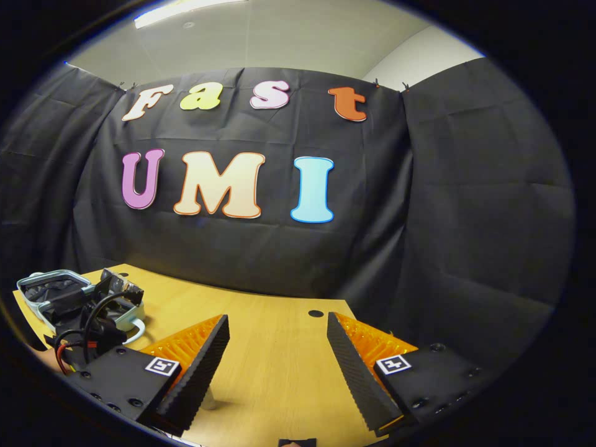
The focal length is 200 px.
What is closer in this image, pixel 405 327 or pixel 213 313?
pixel 213 313

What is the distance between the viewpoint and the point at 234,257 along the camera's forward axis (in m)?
0.794

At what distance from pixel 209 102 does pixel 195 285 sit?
3.382 ft

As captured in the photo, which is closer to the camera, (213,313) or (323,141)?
(213,313)

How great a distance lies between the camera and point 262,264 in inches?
31.71

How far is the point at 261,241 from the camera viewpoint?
80.3cm

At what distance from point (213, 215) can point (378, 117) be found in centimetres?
98.1

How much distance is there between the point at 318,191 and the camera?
2.715 feet

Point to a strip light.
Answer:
[180, 9]

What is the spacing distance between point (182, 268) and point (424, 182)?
1187 millimetres

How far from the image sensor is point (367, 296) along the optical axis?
86.5 centimetres

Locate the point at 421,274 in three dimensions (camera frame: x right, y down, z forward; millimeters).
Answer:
(547, 246, 728)

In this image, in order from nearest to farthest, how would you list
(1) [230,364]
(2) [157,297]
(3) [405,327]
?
(1) [230,364]
(2) [157,297]
(3) [405,327]

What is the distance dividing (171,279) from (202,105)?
997 mm

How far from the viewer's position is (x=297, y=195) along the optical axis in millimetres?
825

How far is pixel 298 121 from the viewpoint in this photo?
32.67 inches

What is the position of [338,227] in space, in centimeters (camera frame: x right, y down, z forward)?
(16.9, 1.9, 82.5)

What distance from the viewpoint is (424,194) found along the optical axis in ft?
2.510
